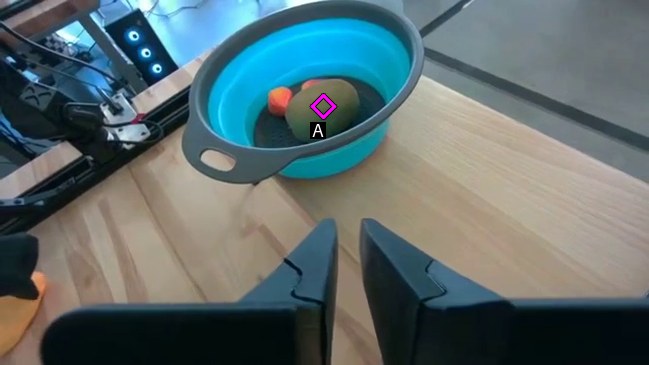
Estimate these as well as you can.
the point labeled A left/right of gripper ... Left
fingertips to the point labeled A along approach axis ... 7.8 inches
